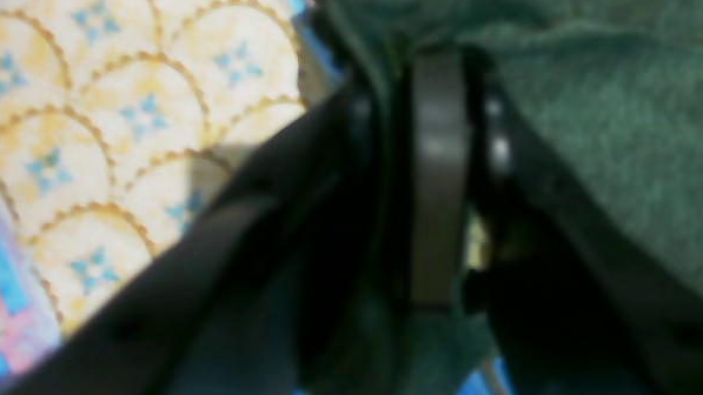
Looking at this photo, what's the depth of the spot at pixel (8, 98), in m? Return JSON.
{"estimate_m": 0.177}
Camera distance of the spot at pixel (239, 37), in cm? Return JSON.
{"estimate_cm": 16.8}
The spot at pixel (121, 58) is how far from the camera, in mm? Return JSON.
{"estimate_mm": 173}
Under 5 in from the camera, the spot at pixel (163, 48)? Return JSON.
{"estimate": false}
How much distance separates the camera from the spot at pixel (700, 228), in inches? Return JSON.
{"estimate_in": 5.5}
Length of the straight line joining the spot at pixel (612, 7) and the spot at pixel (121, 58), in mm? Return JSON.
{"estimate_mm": 128}
